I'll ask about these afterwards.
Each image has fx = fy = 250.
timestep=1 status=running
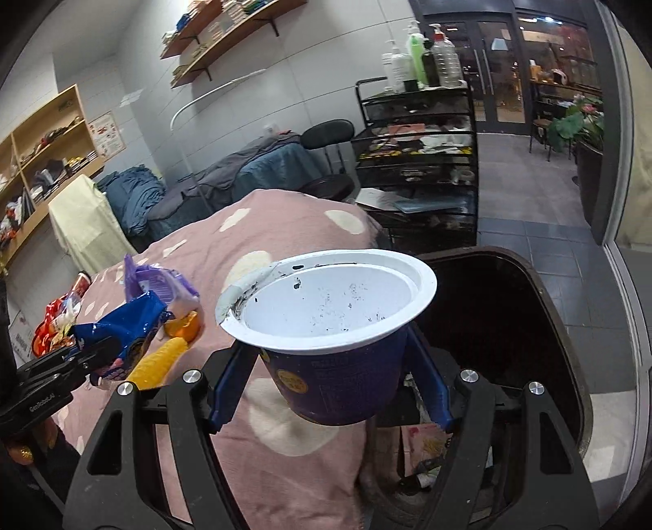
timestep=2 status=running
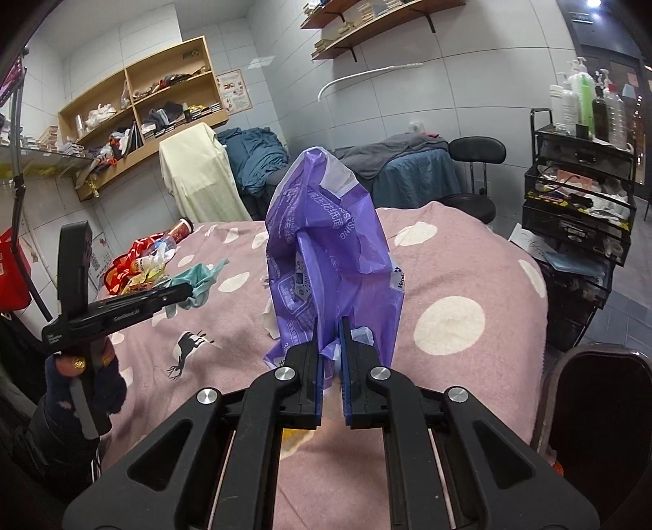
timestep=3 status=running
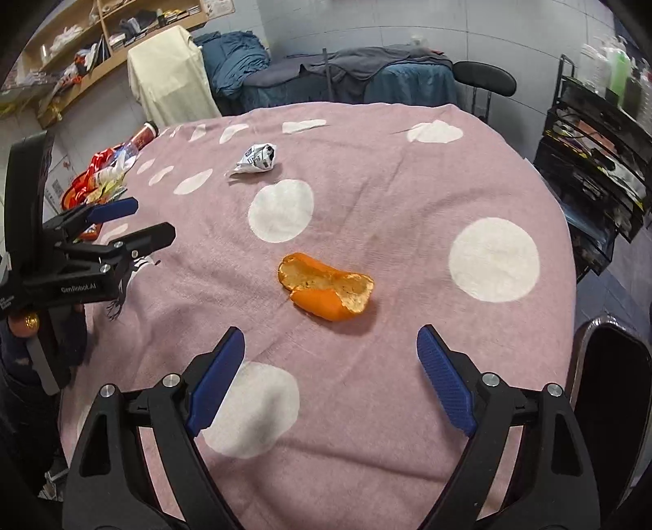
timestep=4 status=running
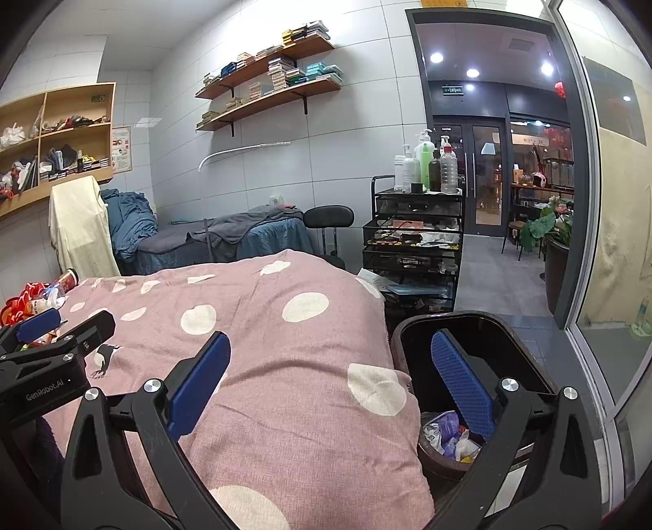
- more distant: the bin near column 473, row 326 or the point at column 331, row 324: bin near column 473, row 326
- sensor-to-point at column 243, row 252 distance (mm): 1099
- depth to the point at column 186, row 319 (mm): 378
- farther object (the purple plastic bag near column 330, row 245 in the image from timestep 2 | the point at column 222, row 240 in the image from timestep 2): point at column 222, row 240 in the image from timestep 2
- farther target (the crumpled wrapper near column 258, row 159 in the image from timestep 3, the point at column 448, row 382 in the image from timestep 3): crumpled wrapper near column 258, row 159 in the image from timestep 3
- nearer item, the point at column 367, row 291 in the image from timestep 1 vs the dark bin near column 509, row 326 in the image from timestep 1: point at column 367, row 291 in the image from timestep 1
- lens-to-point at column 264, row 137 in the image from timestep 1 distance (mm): 1244
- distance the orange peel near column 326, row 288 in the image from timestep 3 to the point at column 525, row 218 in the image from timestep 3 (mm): 168
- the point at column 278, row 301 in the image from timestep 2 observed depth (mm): 147
